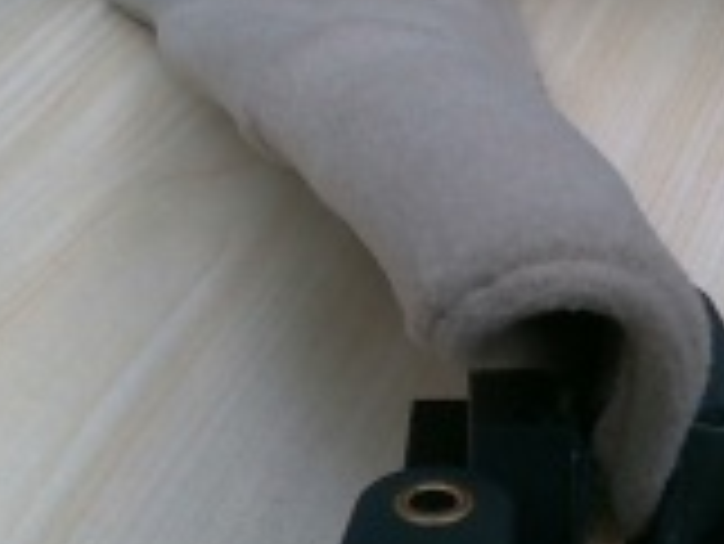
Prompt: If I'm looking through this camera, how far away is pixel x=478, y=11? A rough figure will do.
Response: 0.23 m

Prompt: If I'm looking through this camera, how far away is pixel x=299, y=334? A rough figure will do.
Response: 0.19 m

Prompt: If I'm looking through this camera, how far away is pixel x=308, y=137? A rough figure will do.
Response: 0.15 m

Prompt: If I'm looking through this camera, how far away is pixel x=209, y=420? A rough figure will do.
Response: 0.18 m

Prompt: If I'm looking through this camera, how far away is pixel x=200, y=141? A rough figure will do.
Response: 0.22 m

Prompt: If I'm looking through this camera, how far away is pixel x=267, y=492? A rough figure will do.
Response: 0.17 m

